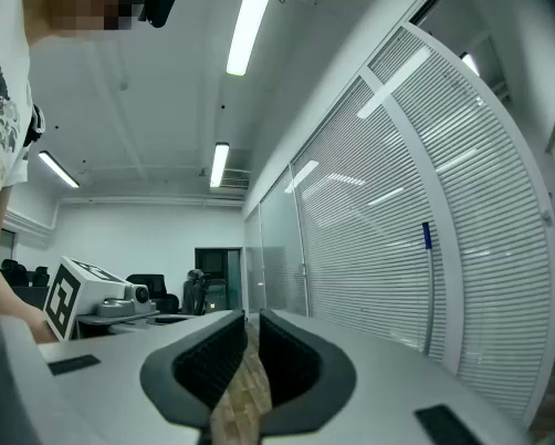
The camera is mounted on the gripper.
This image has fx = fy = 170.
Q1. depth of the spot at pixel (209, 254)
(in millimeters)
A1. 4202 millimeters.

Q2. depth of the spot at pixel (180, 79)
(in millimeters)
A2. 1793 millimeters.

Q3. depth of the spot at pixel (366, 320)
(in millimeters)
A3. 1048 millimeters.

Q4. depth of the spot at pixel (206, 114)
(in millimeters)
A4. 2512 millimeters.

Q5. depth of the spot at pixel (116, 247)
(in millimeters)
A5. 3004 millimeters.

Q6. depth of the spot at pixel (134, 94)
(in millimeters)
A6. 1667 millimeters.

